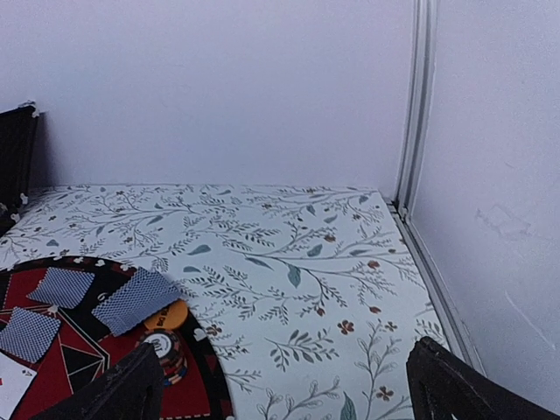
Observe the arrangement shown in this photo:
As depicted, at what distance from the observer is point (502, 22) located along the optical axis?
0.685 ft

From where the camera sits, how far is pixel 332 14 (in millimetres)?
397

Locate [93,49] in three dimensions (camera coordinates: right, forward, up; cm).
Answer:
(-35.5, 43.1, 30.0)

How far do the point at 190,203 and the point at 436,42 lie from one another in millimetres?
484

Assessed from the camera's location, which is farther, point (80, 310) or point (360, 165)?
point (360, 165)

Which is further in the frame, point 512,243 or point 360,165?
point 360,165

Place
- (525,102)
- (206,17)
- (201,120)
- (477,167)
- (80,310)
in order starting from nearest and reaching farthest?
(525,102)
(80,310)
(477,167)
(206,17)
(201,120)

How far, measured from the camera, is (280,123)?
49.2cm

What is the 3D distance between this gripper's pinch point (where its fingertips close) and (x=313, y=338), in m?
0.181

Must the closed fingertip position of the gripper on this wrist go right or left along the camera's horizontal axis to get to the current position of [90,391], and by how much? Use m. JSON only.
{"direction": "left", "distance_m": 0.053}

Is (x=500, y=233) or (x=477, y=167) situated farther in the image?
(x=477, y=167)

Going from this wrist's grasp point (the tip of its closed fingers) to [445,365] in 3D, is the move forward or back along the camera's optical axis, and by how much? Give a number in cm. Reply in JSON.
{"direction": "back", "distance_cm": 2.3}

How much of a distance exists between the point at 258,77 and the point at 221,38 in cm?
9.2

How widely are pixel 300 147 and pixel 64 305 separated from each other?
431mm

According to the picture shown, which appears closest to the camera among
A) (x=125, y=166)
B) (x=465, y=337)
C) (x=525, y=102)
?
(x=525, y=102)

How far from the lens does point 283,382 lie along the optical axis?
8.54 inches

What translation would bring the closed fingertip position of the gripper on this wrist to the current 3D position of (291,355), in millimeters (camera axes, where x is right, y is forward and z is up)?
(8, 148, -77)

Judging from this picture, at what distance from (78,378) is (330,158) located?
48.4cm

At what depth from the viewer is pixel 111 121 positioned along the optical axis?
1.647 feet

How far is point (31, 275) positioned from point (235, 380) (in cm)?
32.6

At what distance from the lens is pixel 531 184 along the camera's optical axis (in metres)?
0.200

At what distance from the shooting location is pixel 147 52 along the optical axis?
438 mm

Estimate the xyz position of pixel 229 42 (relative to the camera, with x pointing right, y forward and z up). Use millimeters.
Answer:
(-84, 428, 269)

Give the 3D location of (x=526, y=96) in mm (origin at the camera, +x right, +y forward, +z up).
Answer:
(226, 197, 103)

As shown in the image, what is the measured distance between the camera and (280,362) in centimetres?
23.5

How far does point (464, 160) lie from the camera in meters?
0.331

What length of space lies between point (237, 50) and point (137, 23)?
7.61 inches
